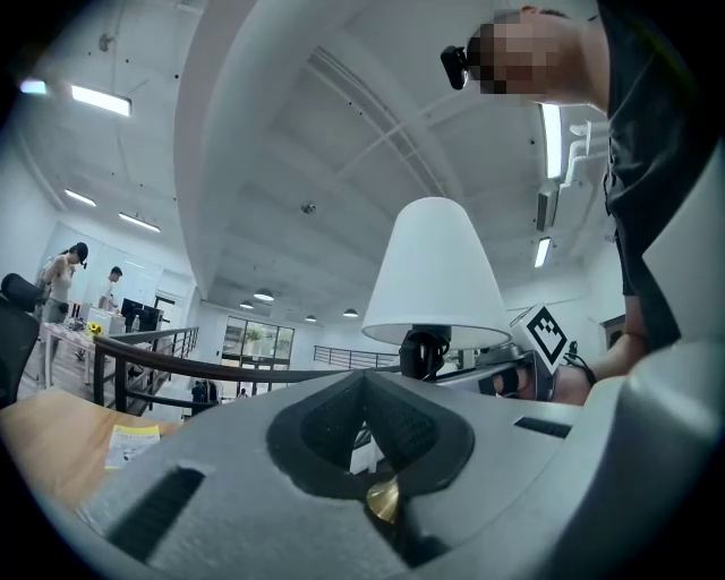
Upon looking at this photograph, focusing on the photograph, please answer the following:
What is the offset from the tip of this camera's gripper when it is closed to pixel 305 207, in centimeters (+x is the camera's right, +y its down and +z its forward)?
(-78.5, -114.4, 203.7)

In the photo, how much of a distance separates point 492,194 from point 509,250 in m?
2.212

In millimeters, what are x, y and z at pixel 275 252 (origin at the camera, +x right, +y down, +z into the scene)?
(-2537, -1045, 4657)

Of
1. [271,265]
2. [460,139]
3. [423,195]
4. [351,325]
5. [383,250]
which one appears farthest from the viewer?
[351,325]

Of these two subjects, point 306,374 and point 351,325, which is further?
point 351,325

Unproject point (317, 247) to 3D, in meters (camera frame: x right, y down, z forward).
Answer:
(-1.203, -1.085, 4.473)

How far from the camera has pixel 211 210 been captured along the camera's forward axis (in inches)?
117.72

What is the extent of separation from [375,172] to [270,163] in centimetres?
174.7

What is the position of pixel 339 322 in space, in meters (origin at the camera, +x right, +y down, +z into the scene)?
(-1.035, 1.568, 7.561)

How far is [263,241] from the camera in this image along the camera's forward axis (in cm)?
422.8

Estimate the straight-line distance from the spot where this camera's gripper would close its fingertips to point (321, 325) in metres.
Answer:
8.215

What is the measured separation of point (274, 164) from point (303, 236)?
1.928m

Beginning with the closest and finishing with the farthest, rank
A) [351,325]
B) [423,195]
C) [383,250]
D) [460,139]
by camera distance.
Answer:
[460,139] → [423,195] → [383,250] → [351,325]

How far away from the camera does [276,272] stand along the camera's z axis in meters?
5.679

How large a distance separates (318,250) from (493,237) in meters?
4.442

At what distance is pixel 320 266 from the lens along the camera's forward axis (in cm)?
539.1

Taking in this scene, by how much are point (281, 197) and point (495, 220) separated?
432.6 centimetres

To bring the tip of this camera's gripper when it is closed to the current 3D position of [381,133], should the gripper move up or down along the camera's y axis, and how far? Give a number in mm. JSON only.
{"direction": "up", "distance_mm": 1858}

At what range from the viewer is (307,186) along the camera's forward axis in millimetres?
2727

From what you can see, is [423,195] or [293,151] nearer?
[293,151]

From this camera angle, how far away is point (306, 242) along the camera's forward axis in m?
4.304

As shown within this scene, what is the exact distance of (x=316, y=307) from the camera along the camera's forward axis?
800.8 centimetres

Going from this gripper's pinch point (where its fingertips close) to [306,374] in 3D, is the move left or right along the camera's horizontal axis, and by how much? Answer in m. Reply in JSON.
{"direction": "left", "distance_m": 0.412}

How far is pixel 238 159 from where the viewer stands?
81.22 inches

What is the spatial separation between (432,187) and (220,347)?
357.82 inches

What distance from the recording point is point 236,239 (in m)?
4.040
